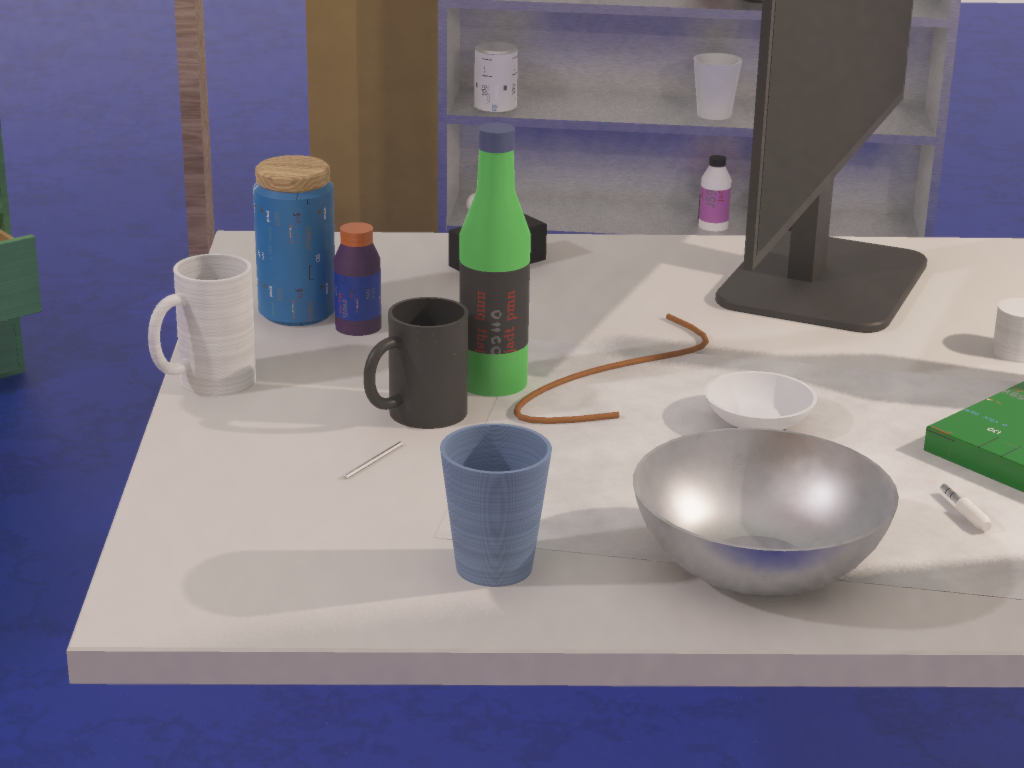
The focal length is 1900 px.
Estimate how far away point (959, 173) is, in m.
4.384
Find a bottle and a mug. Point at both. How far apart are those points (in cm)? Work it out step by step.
Bottle: at (357, 281), depth ≈ 173.0 cm
Mug: at (210, 325), depth ≈ 160.1 cm
Gap in the image plane ≈ 12.2 cm
Depth gap = 173.0 − 160.1 = 12.9 cm
Distance = √(gap in the image plane² + depth gap²) = √(12.2² + 12.9²) = 17.8 cm
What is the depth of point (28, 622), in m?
2.560
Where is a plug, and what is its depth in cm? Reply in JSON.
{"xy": [968, 509], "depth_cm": 144.3}
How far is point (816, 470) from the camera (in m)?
1.424
